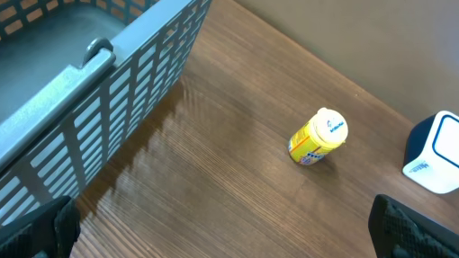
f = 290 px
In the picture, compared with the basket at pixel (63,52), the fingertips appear lower.
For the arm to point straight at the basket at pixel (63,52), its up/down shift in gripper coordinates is 4.6 cm down.
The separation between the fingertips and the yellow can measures 34.8 cm.
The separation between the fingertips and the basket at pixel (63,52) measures 44.4 cm.
